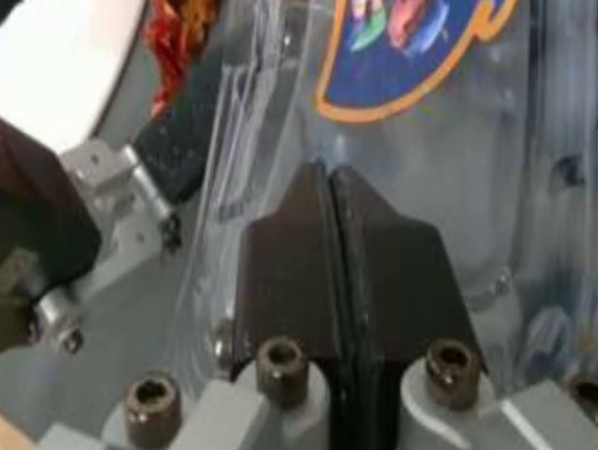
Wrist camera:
[request] Compute the depth of point (581, 16) in camera coordinates. Answer in a sentence.
[reply] That's 14.0 cm.
[request] Give an estimate of the distance between point (594, 214) and point (566, 111). Tell me briefly.
[reply] Just about 1.9 cm.
[request] How far is point (594, 214) from where the picture was taken? Tell me briefly.
[reply] About 13.0 cm.
[request] Find the distance between point (482, 240) and the camera. Tell me briefly.
[reply] 14.9 cm.
[request] What's the camera depth reading for point (190, 50)? Tell me briefly.
[reply] 25.5 cm.
[request] Point (566, 111) nearer to the lens than point (79, 42)? (yes/no)
[reply] Yes.
[request] Does point (544, 328) sit beyond the 9 cm mark from the camera? (yes/no)
[reply] Yes.
[request] Please estimate how far point (79, 42) lies from point (581, 16). Tell me briefly.
[reply] Just about 22.0 cm.
